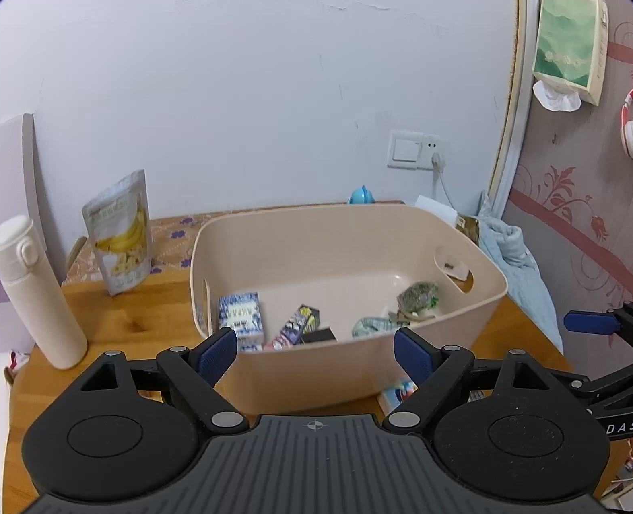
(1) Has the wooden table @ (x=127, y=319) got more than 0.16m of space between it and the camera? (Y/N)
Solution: Y
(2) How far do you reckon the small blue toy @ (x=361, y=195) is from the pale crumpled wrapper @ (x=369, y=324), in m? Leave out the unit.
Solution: 0.321
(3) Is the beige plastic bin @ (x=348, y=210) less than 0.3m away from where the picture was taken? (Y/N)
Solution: N
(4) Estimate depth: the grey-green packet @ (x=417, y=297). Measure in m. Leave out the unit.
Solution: 0.365
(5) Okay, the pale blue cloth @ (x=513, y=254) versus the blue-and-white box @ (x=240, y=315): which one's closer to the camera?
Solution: blue-and-white box
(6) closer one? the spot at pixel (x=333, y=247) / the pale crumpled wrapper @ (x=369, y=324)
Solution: pale crumpled wrapper @ (x=369, y=324)
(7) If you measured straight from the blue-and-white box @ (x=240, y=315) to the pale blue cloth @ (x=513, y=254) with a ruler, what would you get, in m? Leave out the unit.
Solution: 0.637
